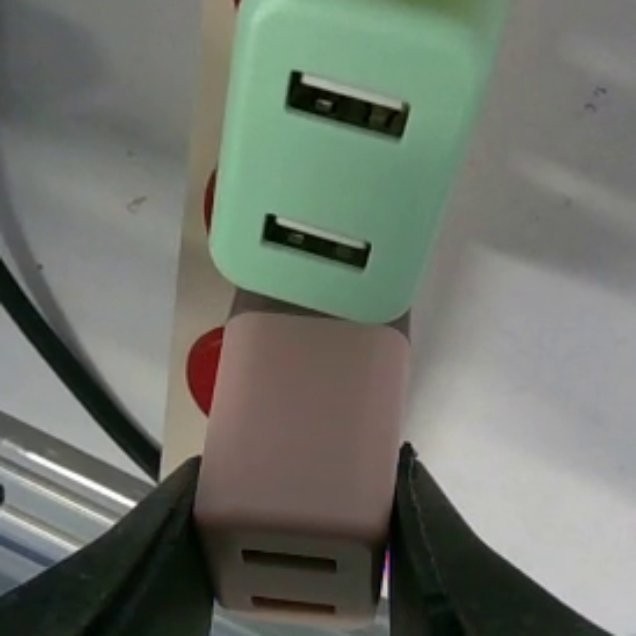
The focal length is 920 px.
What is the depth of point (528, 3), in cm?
15.3
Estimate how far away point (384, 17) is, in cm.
8.4
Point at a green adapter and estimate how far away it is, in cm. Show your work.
Pixel: (365, 49)
Edge pixels: (231, 90), (462, 154)
Size in the image = √((462 - 231)² + (154 - 90)²) = 240 px
Actual size ≈ 2.4 cm
Distance = focal length × actual size / size in the image = 920 × 2.4 / 240 = 9.2 cm
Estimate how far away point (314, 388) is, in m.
0.124
